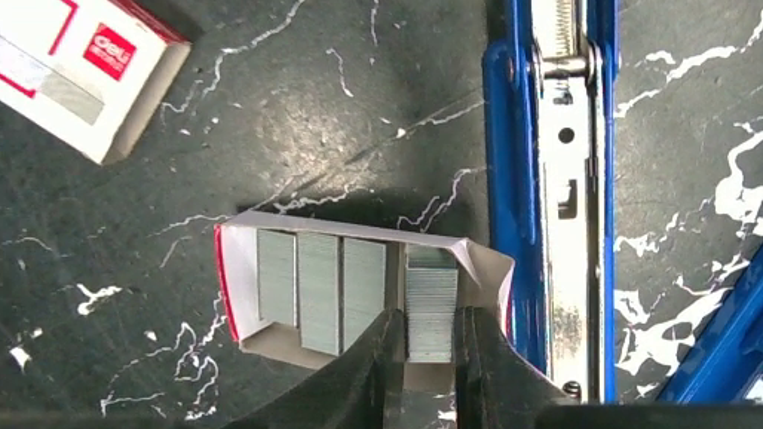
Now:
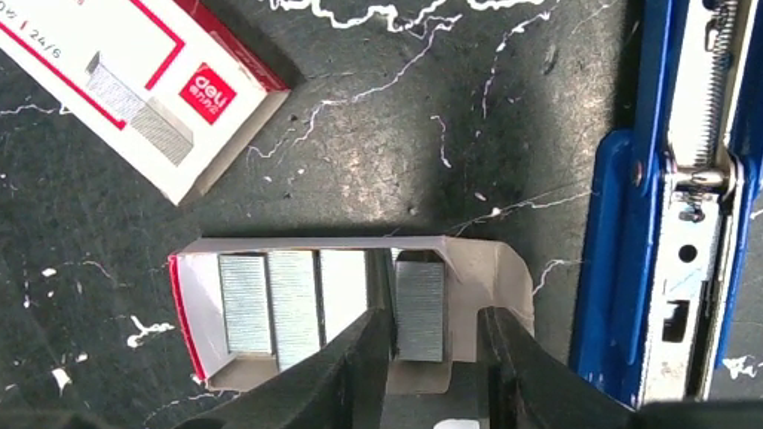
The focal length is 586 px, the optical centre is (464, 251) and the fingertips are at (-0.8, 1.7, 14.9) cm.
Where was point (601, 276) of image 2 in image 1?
[504, 177]
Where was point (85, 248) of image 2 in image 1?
[20, 225]
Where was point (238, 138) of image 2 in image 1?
[147, 93]
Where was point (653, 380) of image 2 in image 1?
[556, 255]
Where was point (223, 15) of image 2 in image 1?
out of view
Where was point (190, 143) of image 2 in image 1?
[101, 102]
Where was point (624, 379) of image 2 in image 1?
[532, 260]
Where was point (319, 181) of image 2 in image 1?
[234, 127]
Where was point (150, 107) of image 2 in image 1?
[57, 72]
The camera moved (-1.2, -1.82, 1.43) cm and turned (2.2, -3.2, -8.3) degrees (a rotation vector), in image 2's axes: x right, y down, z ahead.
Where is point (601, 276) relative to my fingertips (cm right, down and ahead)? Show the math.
In image 1: (504, 177)
Lens distortion: small
Corrected for the turn = (504, 177) rotated by (-2.2, 3.2, 8.3) degrees = (545, 208)
Disparity in y = 208 - 276 = -68 px
Pixels from centre = 208 - 251 = -43 px
Depth = (focal length · move down - pixels from centre · move ahead) / disparity = (586 · (-1.82) - (-43) · 1.43) / (-68) = (-1066.52 - (-61.49)) / (-68) = -1005.03 / (-68) = 14.8 cm
Right of the camera = (x - centre x) · depth / focal length = (601 - 464) · 14.8 / 586 = 3.5 cm
Down from the camera = (y - centre y) · depth / focal length = (276 - 251) · 14.8 / 586 = 0.6 cm
Offset = (right, down, depth) - fingertips = (3.5, 0.6, 14.8) - (-0.8, 1.7, 14.9) = (4.3, -1.1, -0.1) cm
Would closing now pinch that exact spot? maybe
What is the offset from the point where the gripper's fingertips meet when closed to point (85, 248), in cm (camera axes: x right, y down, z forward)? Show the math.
In image 1: (20, 225)
Lens distortion: small
Corrected for the turn = (20, 225) rotated by (-2.2, 3.2, 8.3) degrees = (77, 189)
Disparity in y = 189 - 248 = -59 px
Pixels from centre = 189 - 251 = -62 px
Depth = (focal length · move down - pixels from centre · move ahead) / disparity = (586 · (-1.82) - (-62) · 1.43) / (-59) = (-1066.52 - (-88.66)) / (-59) = -977.86 / (-59) = 16.6 cm
Right of the camera ≈ -10.9 cm
Down from the camera ≈ -0.1 cm
Offset = (right, down, depth) - fingertips = (-10.9, -0.1, 16.6) - (-0.8, 1.7, 14.9) = (-10.1, -1.8, 1.7) cm
Would closing now pinch that exact spot? no
